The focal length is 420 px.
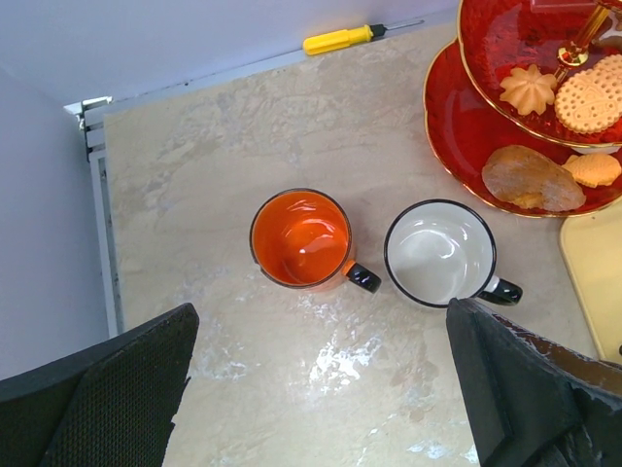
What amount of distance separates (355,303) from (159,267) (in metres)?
0.217

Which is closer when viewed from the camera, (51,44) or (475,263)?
(475,263)

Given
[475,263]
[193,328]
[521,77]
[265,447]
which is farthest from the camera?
[265,447]

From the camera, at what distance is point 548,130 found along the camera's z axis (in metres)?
0.306

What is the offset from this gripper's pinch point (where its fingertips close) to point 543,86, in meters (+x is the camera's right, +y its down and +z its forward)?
(0.175, -0.141, 0.161)

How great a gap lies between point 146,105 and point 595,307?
1.781ft

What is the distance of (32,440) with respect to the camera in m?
0.073

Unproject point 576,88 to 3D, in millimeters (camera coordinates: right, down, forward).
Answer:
(202, -111, 298)

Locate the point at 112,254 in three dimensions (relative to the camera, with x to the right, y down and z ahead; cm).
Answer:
(-22.9, 2.4, 50.6)

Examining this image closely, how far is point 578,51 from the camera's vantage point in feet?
1.026

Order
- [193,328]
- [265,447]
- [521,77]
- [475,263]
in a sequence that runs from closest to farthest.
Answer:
[193,328], [521,77], [475,263], [265,447]

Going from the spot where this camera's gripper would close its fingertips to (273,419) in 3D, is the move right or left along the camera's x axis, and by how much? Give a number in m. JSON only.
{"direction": "left", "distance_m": 0.043}

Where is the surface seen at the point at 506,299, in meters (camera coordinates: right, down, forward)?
(0.158, 0.053, 0.322)

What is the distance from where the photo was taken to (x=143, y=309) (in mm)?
464

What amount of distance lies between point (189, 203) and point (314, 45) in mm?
237

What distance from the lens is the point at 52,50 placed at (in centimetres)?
46.3

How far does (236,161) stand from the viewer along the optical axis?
0.483 m

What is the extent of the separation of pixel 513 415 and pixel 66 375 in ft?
0.311

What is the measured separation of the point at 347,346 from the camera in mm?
416

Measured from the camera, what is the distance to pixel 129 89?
0.538 metres

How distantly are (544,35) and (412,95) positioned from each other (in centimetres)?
15.7

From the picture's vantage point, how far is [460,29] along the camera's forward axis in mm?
311

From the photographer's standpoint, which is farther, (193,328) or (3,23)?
(3,23)

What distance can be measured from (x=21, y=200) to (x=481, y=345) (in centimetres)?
48.1

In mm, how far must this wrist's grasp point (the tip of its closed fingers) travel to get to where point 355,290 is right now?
284

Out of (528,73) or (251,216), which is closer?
(528,73)

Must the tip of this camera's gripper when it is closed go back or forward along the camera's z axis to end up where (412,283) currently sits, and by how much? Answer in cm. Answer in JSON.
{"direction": "forward", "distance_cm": 25.9}
